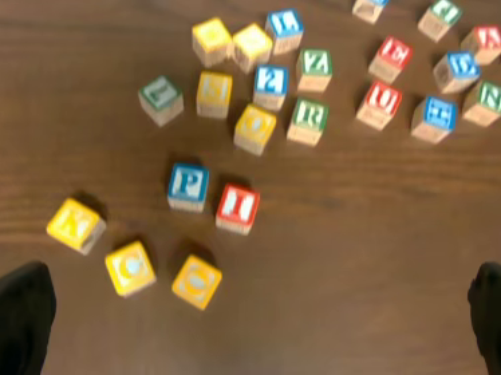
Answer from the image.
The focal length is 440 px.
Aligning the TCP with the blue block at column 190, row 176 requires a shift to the left.
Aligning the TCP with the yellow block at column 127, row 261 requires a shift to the left.
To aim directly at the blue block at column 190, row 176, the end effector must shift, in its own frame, down.
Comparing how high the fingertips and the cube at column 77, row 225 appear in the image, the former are lower.
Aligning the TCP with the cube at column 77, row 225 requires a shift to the left.
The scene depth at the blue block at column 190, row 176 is 370 millimeters.
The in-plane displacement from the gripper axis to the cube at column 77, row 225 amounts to 142 millimeters left and 143 millimeters down.
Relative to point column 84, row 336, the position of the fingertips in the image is higher.
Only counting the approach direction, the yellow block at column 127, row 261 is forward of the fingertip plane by 188 millimeters.
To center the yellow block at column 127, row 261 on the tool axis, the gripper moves 100 millimeters left and 165 millimeters down.
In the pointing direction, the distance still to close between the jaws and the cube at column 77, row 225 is 205 millimeters.
